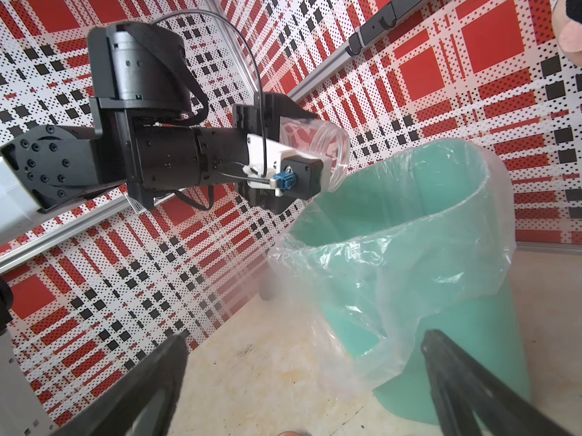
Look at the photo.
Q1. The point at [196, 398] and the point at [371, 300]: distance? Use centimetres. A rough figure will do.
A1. Around 53 centimetres.

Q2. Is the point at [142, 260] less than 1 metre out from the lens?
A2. yes

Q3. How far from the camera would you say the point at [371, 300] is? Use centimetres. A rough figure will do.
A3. Looks like 20 centimetres.

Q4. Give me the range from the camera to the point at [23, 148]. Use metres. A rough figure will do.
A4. It's about 0.20 metres away.

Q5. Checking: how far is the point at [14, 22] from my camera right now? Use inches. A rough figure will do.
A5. The point at [14, 22] sits about 22 inches away.

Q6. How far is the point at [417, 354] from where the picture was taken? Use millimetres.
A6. The depth is 225 millimetres.

